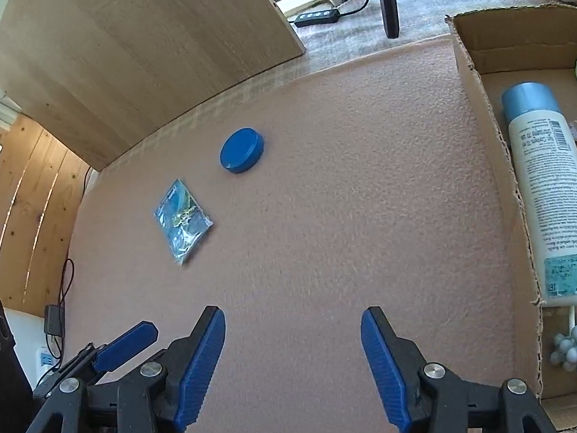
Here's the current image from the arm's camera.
1. Give your best guess for how wide the blue round lid at (241,151) is.
The span of the blue round lid at (241,151) from edge to edge is 49 mm.
2. Need depth of the blue round lid at (241,151) from the camera.
The camera is separated from the blue round lid at (241,151) by 284 mm.
3. Can you tell how far the cardboard box is from the camera?
From the viewpoint of this photo, the cardboard box is 150 mm away.
